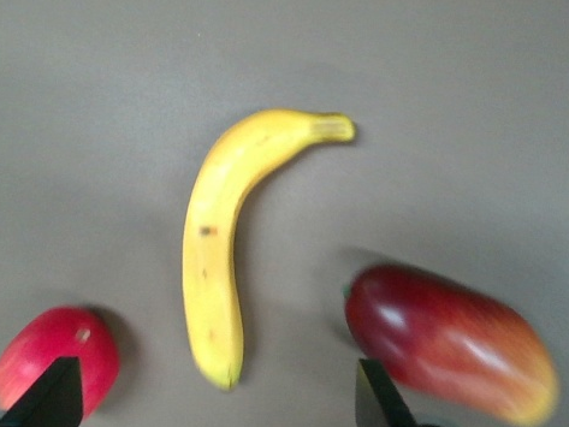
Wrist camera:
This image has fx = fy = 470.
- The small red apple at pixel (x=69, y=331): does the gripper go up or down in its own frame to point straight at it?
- down
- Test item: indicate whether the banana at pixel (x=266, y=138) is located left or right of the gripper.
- right
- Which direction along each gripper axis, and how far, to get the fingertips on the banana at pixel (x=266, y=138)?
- 2.1 centimeters right; 9.3 centimeters up; 13.1 centimeters forward
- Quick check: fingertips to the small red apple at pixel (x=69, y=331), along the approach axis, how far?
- around 13.5 centimeters
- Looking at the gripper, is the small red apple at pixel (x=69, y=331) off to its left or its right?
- left
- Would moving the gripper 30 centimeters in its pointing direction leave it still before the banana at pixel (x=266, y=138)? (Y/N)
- N
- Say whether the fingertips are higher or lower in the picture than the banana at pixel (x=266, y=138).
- lower
